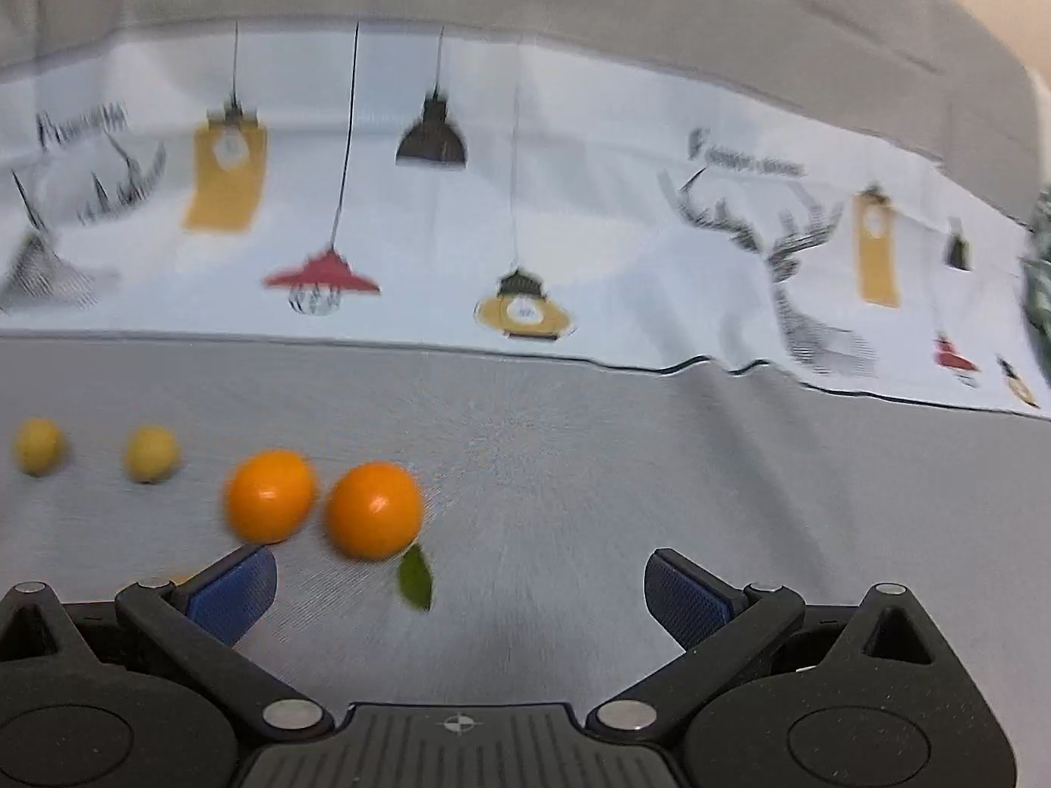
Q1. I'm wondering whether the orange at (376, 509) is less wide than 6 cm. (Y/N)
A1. Y

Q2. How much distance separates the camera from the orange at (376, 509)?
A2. About 213 mm

